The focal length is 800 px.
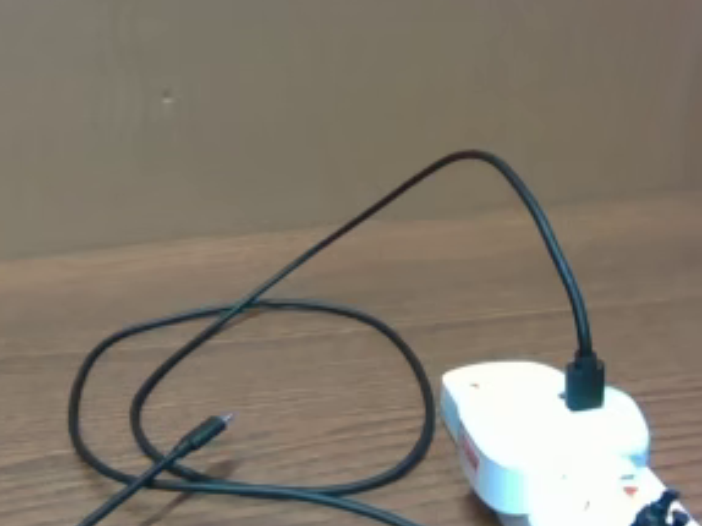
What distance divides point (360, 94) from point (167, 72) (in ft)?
0.48

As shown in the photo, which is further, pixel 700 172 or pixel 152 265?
pixel 700 172

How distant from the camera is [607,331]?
0.49 meters

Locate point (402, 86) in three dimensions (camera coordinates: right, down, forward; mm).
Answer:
(36, -132, 609)

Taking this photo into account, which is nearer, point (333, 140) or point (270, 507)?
point (270, 507)

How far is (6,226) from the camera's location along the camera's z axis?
58.7cm

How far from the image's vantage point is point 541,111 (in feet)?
2.10

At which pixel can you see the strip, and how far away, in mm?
[561,451], 311 mm

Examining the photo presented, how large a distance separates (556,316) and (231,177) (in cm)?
25.9

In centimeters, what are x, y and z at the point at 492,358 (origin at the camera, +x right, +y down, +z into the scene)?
(7.8, 5.4, 46.6)

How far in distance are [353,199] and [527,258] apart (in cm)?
14.2

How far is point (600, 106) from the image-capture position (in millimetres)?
649

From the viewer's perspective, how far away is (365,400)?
42.7cm

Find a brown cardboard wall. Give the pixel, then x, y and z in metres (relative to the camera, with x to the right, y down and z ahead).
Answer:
(189, 28), at (-0.116, -0.168, 0.558)

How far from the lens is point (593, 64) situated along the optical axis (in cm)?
63.3

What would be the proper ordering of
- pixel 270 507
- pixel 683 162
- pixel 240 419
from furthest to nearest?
pixel 683 162 > pixel 240 419 > pixel 270 507

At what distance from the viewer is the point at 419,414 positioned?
1.367 ft

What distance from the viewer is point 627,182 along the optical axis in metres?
0.68

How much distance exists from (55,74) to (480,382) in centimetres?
37.1
